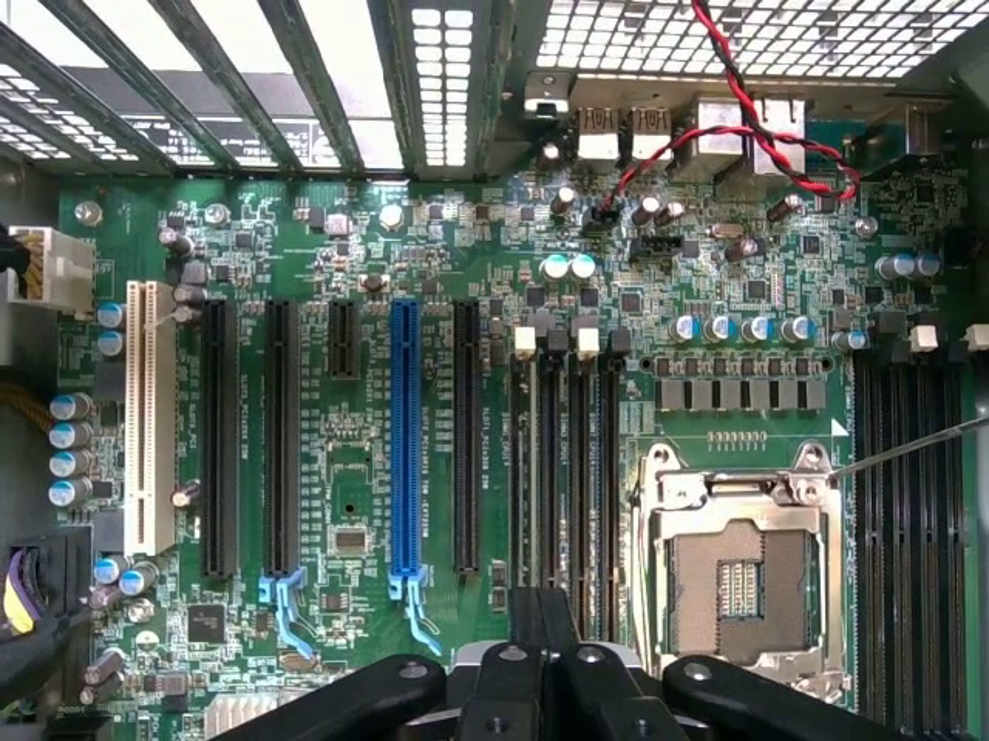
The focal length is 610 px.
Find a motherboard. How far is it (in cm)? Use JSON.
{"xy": [390, 405], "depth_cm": 20.4}
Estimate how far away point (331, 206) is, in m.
0.208
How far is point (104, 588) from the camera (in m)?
0.191
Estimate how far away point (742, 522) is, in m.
0.212
